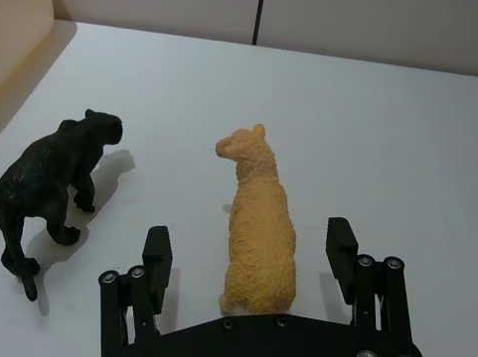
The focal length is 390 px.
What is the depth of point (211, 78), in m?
0.349
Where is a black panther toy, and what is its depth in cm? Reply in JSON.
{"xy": [53, 182], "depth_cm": 17.3}
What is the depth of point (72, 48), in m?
0.347
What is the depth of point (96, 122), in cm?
21.1
